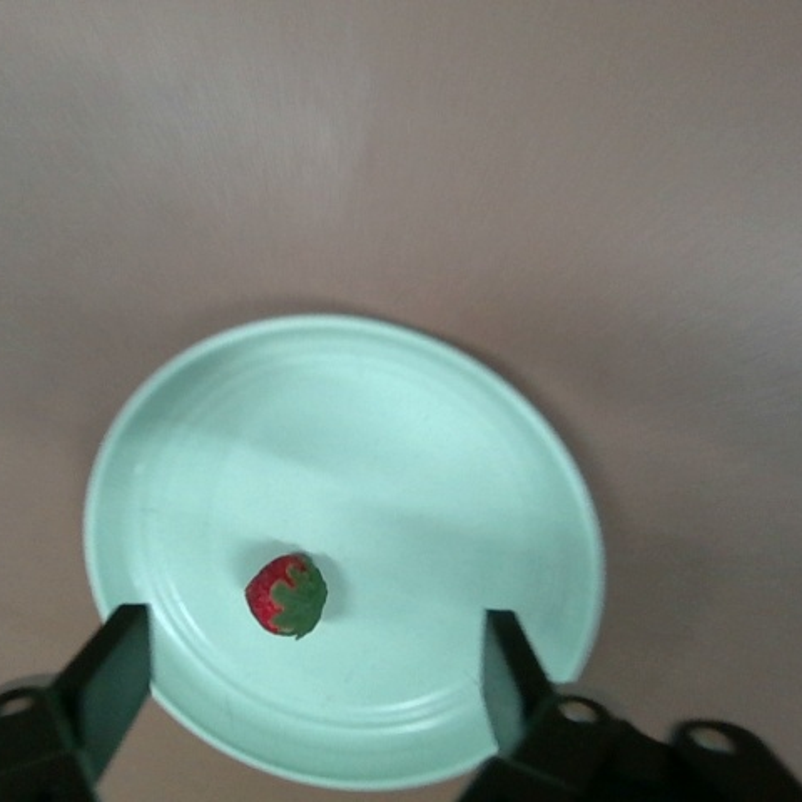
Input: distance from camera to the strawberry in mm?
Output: approximately 247 mm
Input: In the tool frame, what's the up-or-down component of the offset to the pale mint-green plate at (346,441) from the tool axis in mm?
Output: up by 41 mm
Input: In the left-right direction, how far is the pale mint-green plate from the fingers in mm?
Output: right by 6 mm
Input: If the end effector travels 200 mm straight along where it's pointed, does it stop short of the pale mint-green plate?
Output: no
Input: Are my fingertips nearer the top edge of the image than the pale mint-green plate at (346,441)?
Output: no
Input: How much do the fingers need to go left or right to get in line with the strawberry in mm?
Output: left by 16 mm
